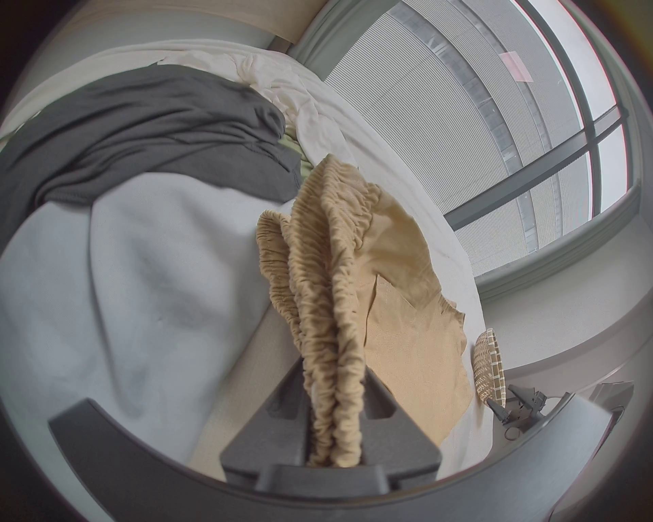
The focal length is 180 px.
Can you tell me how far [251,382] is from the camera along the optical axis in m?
0.10

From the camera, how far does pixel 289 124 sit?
0.20 metres

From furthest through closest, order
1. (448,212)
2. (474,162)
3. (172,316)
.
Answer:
(448,212)
(474,162)
(172,316)

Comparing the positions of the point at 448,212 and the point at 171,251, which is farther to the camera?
the point at 448,212

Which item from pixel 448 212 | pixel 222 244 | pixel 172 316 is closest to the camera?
pixel 172 316

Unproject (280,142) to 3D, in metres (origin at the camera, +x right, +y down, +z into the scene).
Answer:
(-0.054, -0.141, 0.182)

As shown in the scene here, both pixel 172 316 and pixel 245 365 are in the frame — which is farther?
pixel 245 365

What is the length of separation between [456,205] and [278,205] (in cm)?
153.1

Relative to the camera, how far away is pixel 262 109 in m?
0.14

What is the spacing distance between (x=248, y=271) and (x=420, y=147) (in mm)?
1294

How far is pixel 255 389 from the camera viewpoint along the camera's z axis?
9.5 centimetres

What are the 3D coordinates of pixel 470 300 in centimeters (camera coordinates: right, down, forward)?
(66.0, 18.2, 65.1)

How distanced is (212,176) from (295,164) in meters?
0.10

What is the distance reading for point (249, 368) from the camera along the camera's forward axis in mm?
99

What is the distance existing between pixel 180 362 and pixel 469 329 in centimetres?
72.4

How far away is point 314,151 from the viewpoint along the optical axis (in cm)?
22.1

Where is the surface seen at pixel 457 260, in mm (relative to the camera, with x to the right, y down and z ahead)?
(639, -3, 732)

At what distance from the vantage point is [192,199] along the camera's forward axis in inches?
3.36

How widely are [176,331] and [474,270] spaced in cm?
198.3

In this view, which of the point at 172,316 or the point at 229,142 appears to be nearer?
the point at 172,316

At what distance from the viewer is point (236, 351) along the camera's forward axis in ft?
0.32

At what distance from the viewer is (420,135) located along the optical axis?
878mm

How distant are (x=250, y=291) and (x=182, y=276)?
4.4cm
